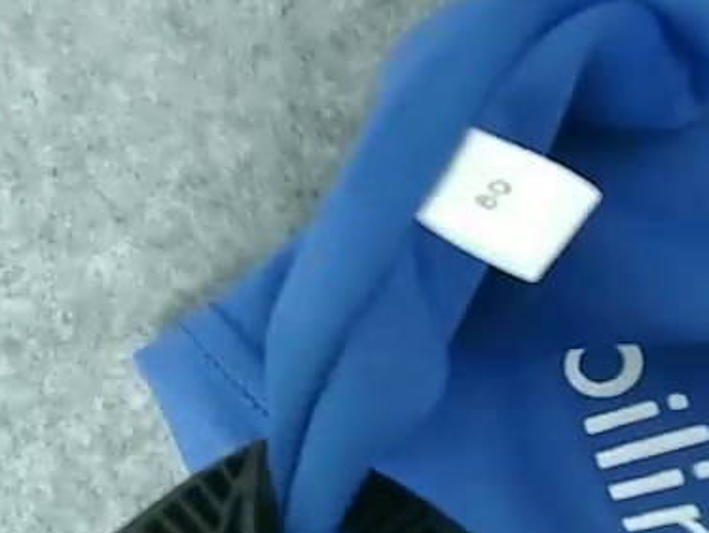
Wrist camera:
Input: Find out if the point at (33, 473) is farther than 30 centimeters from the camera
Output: no
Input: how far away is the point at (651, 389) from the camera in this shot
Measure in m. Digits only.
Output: 0.145
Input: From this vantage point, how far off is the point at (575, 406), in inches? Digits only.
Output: 5.7
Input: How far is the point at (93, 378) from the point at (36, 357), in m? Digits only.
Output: 0.013
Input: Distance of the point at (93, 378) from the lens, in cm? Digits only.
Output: 17.0
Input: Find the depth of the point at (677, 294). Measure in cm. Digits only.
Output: 14.0
